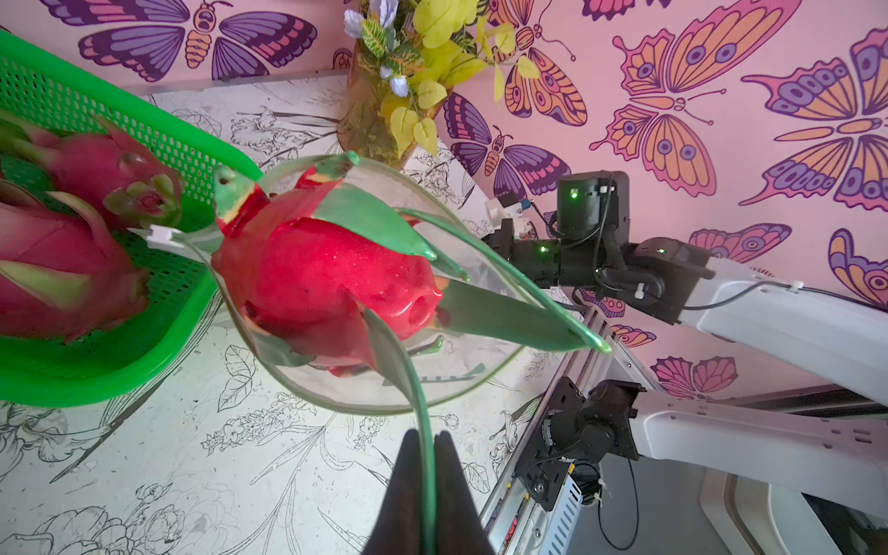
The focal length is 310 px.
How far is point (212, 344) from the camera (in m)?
0.350
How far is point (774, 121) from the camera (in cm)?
42.0
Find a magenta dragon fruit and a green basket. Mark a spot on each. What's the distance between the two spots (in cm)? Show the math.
Magenta dragon fruit: pixel (72, 286), depth ≈ 23.9 cm
Green basket: pixel (81, 363), depth ≈ 29.2 cm
Offset in the image plane ≈ 8.8 cm
Depth offset = 29.2 - 23.9 = 5.3 cm
Distance = √(offset in the image plane² + depth offset²) = √(8.8² + 5.3²) = 10.3 cm
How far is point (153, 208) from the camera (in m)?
0.313
